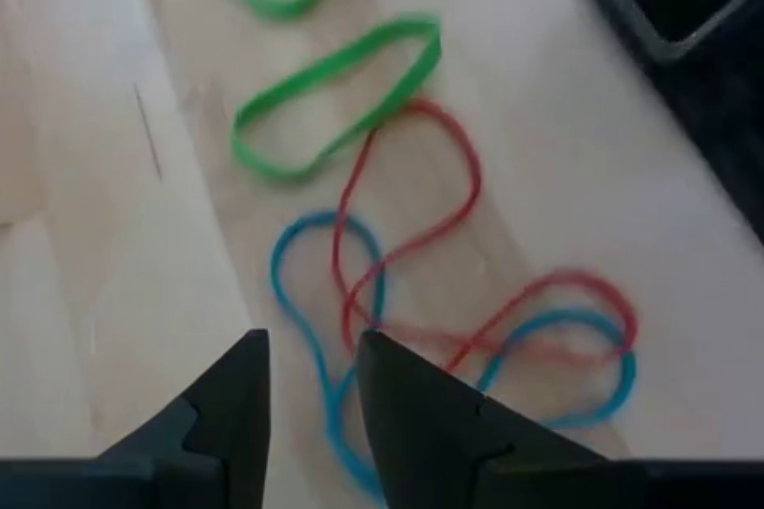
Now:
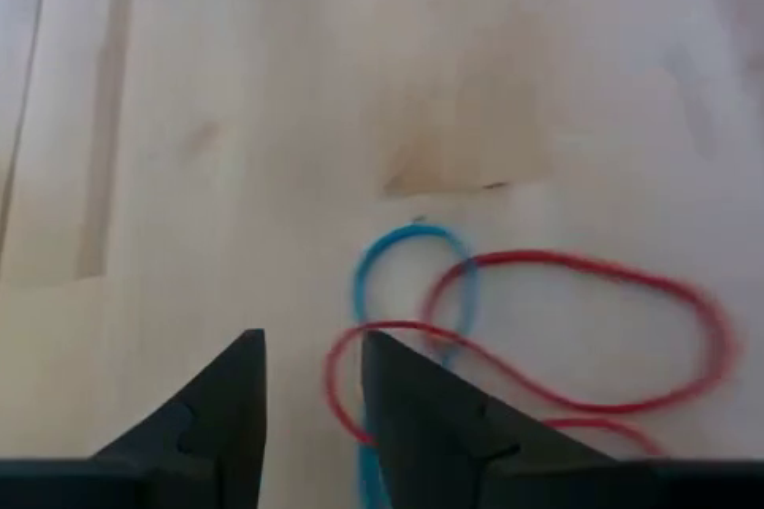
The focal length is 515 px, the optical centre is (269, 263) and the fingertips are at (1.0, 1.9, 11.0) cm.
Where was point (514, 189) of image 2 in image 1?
[16, 228]
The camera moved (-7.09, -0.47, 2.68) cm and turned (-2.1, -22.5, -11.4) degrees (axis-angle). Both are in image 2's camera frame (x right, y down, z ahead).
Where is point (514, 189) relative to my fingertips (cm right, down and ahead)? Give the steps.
Match in image 1: (16, 228)
Lens distortion: small
Corrected for the turn = (16, 228) rotated by (2.1, 22.5, 11.4) degrees = (247, 188)
Parallax in x = 247 - 514 = -267 px
Pixels from centre = 247 - 269 = -22 px
Depth = (focal length · move right - pixels from centre · move ahead) / parallax = (515 · (-7.09) - (-22) · 2.68) / (-267) = (-3651.35 - (-58.96)) / (-267) = -3592.39 / (-267) = 13.5 cm
Right of the camera = (x - centre x) · depth / focal length = (514 - 269) · 13.5 / 515 = 6.4 cm
Down from the camera = (y - centre y) · depth / focal length = (189 - 263) · 13.5 / 515 = -1.9 cm
Offset = (right, down, depth) - fingertips = (6.4, -1.9, 13.5) - (1.0, 1.9, 11.0) = (5.4, -3.8, 2.5) cm
Between the fingers? no
